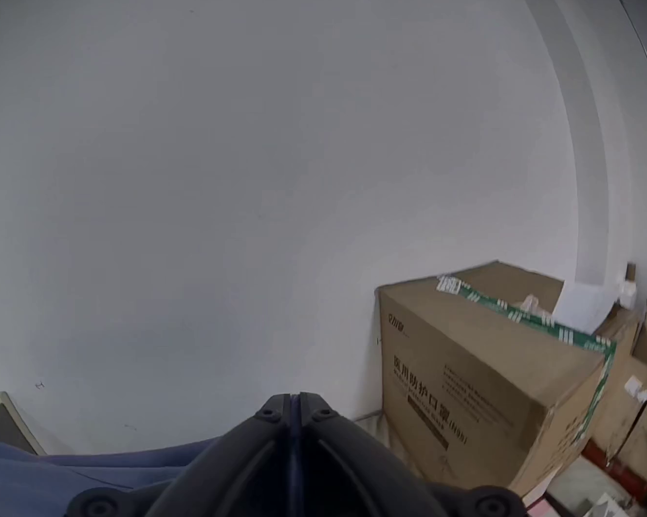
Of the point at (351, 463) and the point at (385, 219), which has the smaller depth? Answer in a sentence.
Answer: The point at (351, 463) is nearer the lens.
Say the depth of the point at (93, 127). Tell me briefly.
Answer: Roughly 51.2 centimetres from the viewpoint.
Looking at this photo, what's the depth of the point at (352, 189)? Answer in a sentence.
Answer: That's 73.2 centimetres.
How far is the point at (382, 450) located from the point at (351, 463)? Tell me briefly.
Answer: About 1.0 centimetres.
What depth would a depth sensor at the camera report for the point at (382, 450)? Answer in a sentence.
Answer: It's about 6.5 centimetres away.
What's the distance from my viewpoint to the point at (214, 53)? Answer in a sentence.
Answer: The point at (214, 53) sits about 57.2 centimetres away.
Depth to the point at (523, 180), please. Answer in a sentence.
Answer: Its depth is about 90.3 centimetres.
